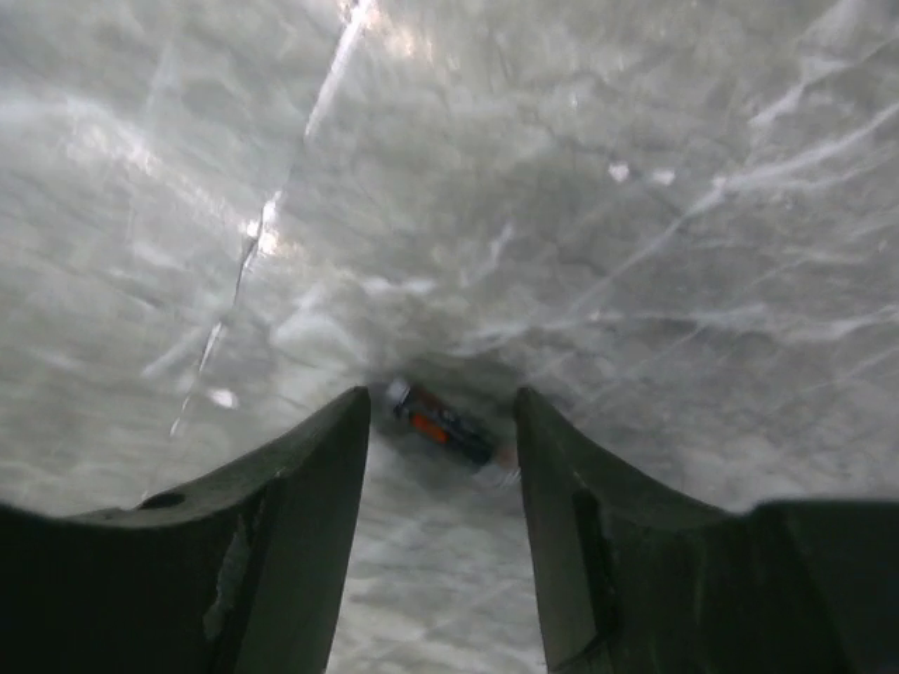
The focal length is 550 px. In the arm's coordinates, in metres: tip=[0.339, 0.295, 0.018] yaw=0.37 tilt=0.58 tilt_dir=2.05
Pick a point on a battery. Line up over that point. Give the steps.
Battery: pixel (440, 420)
Going straight down, the gripper lands at: (441, 398)
Error right in the picture ≈ 0.000 m
Error up in the picture ≈ -0.006 m
Picture right, in the arm's axes = (cos(yaw), sin(yaw)) = (cos(0.37), sin(0.37)) = (0.932, 0.362)
Picture up, in the arm's axes = (-sin(yaw), cos(yaw)) = (-0.362, 0.932)
Move = error right × picture right + error up × picture up = 0.000 × (0.932, 0.362) + (-0.006) × (-0.362, 0.932) = (0.002, -0.006) m
Goal = tip + move = (0.339, 0.295) + (0.002, -0.006) = (0.341, 0.289) m
Distance to move = √(0.002² + (-0.006)²) = 0.006 m
Already lined up (within 0.02 m)? 0.006 < 0.02, so yes
